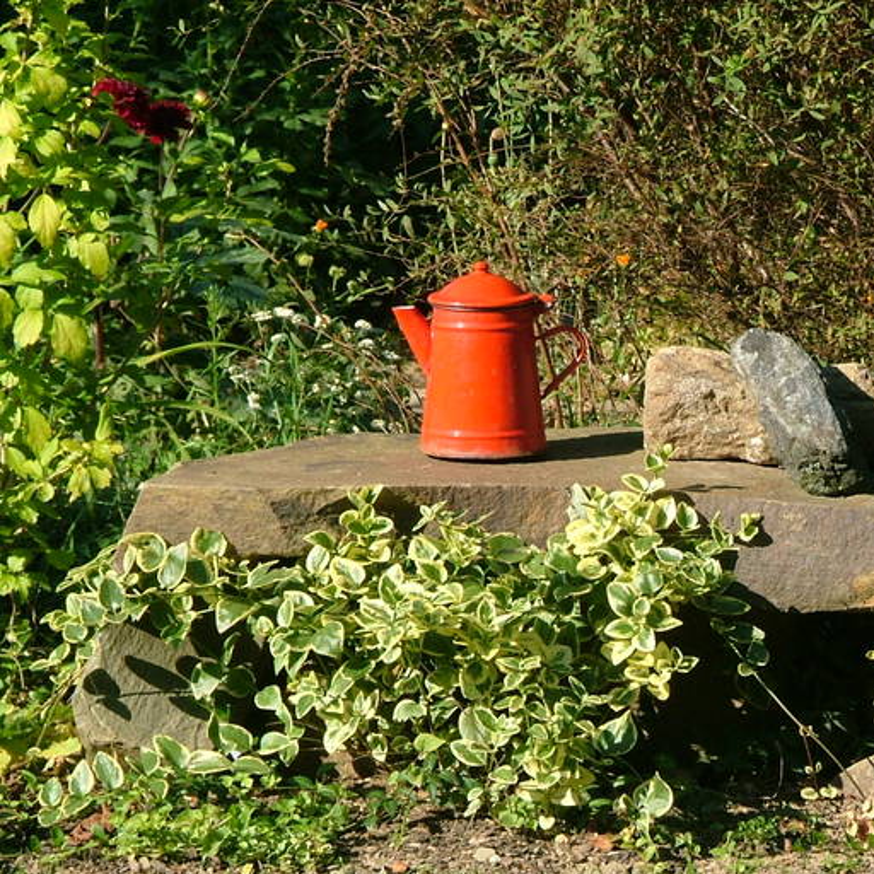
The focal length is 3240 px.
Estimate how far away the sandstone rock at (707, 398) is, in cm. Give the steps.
Endpoints: (642, 433), (765, 433)
Actual size ~ 30.2 cm
Apparent size = 765 - 642 = 123 px
Distance = focal length * actual size / apparent size = 3240 * 30.2 / 123 = 795.5 cm
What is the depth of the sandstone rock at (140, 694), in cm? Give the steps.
Endpoints: (74, 720), (205, 720)
Actual size ~ 30.0 cm
Apparent size = 205 - 74 = 131 px
Distance = focal length * actual size / apparent size = 3240 * 30.0 / 131 = 742.0 cm
